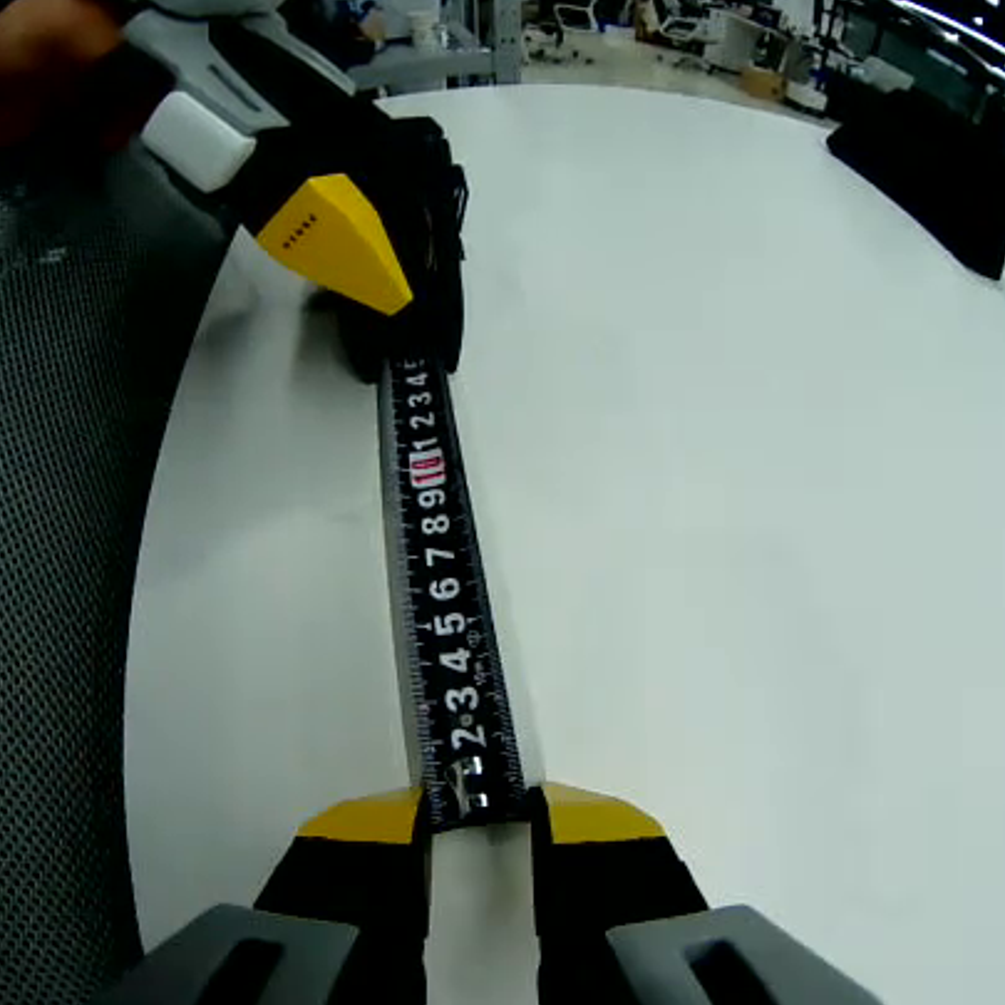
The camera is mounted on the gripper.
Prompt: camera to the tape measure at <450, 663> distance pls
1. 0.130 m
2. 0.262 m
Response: 1

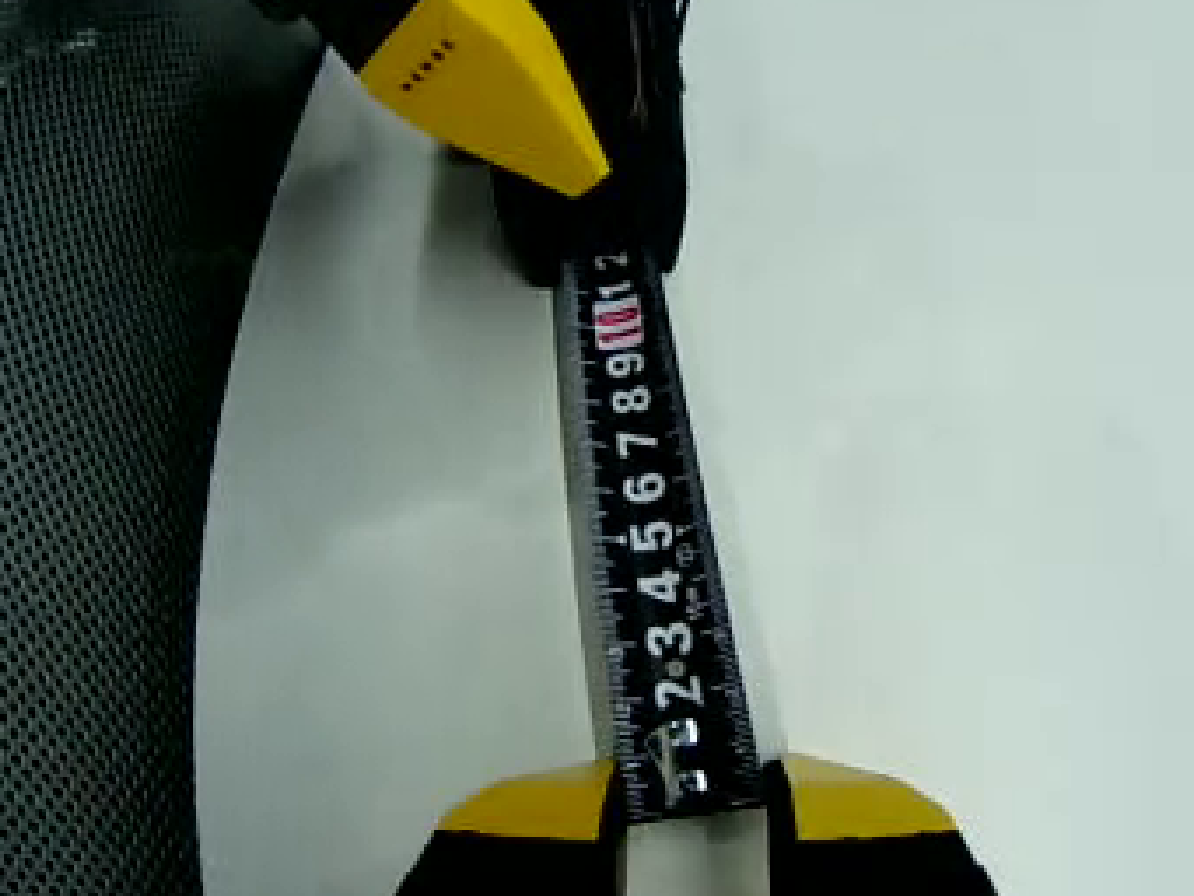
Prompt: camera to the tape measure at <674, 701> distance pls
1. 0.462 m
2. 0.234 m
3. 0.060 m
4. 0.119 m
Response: 4

